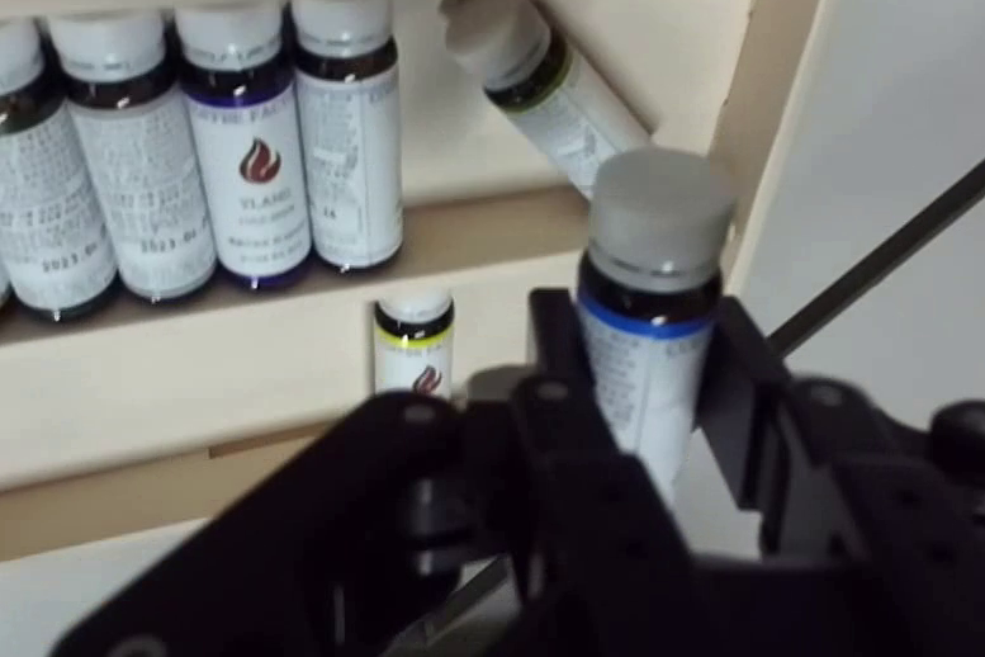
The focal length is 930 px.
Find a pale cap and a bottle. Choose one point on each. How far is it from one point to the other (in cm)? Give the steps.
Pale cap: pixel (664, 209), depth ≈ 14.8 cm
Bottle: pixel (644, 386), depth ≈ 15.9 cm
Gap across the image ≈ 3.0 cm
Depth gap = 15.9 - 14.8 = 1.1 cm
Distance = √(gap across the image² + depth gap²) = √(3.0² + 1.1²) = 3.2 cm
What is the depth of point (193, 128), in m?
0.208
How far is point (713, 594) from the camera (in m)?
0.089
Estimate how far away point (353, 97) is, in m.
0.206
